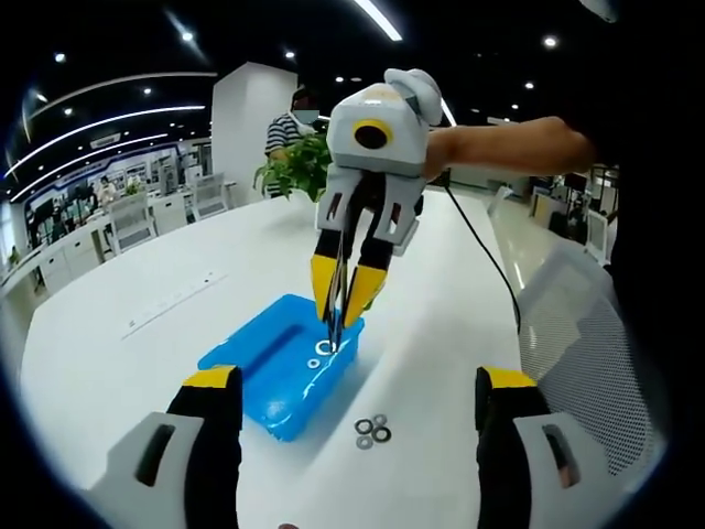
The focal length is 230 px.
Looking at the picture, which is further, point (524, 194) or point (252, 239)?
point (524, 194)

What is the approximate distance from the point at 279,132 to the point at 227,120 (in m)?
2.166

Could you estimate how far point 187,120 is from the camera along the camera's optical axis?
10.909ft

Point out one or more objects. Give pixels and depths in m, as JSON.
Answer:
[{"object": "tweezers", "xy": [333, 317], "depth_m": 0.172}, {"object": "container", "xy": [322, 353], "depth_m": 0.283}]

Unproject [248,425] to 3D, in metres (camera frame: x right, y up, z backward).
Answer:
(-0.114, -0.166, -0.180)

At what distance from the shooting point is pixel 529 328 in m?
0.334

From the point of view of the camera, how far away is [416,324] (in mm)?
343

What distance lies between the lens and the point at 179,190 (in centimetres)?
223.9

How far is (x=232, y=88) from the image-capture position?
222.3 cm

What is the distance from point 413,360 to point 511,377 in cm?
21.0

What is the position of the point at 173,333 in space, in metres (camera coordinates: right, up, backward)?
(-0.300, -0.110, -0.279)

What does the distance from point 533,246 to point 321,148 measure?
3824 mm

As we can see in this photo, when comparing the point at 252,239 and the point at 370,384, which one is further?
the point at 252,239

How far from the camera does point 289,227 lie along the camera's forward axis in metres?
0.766

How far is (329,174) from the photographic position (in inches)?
7.59

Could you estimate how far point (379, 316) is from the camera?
35.9 centimetres

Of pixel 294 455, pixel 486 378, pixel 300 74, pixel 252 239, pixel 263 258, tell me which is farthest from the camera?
pixel 300 74

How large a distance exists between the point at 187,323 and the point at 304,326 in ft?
0.686
